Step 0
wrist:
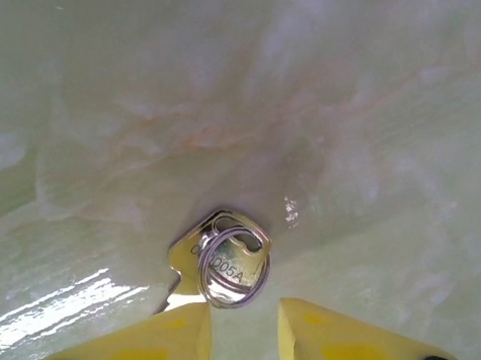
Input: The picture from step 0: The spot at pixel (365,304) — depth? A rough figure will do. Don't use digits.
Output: Twelve centimetres.
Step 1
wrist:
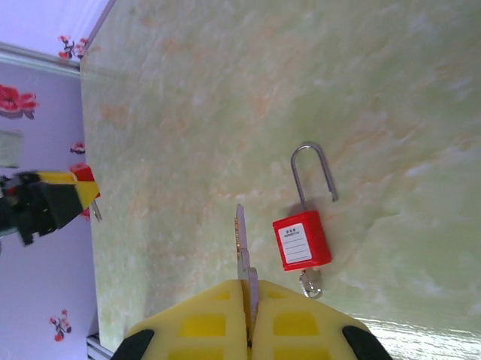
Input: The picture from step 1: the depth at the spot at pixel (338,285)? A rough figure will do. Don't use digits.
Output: Twenty-four centimetres.
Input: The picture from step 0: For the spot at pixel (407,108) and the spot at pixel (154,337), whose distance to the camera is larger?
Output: The spot at pixel (407,108).
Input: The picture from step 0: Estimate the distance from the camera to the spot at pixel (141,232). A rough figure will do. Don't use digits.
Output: Ten centimetres.
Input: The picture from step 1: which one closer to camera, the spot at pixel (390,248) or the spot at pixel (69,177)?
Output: The spot at pixel (390,248).
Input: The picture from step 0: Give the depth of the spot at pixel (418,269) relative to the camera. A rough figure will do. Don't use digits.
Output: Twelve centimetres.
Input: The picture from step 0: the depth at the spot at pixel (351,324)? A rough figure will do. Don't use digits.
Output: Eight centimetres.
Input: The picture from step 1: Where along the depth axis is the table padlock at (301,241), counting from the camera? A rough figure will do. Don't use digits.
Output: Twenty-four centimetres.
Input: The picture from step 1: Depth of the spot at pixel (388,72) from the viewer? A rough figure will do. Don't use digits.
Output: Twenty-one centimetres.
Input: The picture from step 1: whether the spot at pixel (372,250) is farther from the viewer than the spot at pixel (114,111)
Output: Nope.
